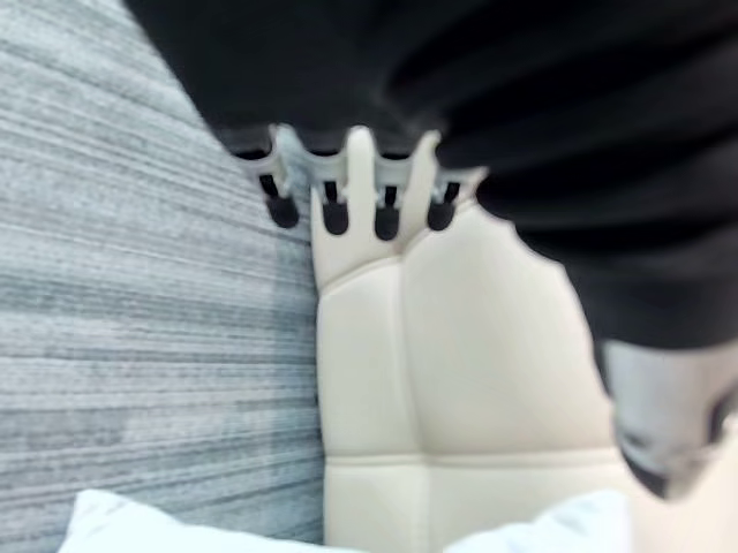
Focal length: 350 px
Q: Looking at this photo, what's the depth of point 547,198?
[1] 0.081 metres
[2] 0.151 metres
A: [1]
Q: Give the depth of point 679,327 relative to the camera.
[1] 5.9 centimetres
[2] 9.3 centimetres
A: [2]
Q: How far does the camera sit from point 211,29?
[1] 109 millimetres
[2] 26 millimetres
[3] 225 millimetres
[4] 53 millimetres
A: [4]
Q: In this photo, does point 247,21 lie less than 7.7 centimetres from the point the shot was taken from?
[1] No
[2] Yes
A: [2]
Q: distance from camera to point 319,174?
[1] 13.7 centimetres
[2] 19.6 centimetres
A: [1]
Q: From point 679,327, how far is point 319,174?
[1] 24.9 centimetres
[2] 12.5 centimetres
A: [2]
